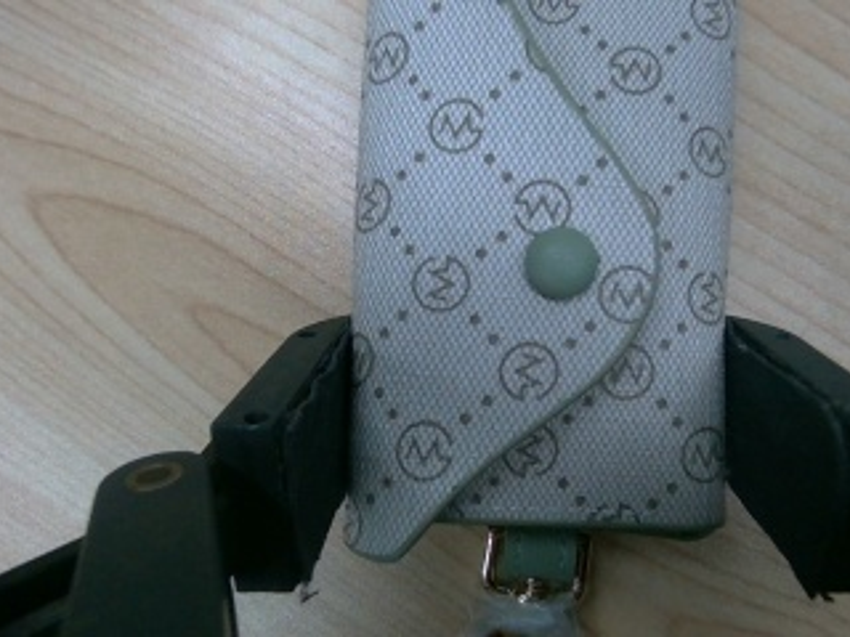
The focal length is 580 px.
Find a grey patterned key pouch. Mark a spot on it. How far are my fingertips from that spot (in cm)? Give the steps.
Where the fingertips would meet: pixel (533, 351), depth ~ 11.2 cm
Grey patterned key pouch: pixel (545, 203), depth ~ 7.9 cm
Forward = object depth - fingertip depth = 7.9 - 11.2 = -3.3 cm
Right of the fingertips ~ -0.1 cm
Down from the fingertips ~ -2.2 cm
Total distance = sqrt(forward**2 + right**2 + down**2) = sqrt((-3.3)**2 + (-0.1)**2 + (-2.2)**2) = 4.0 cm
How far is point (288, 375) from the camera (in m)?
0.074
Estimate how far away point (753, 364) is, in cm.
7.9
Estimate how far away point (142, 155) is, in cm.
11.4
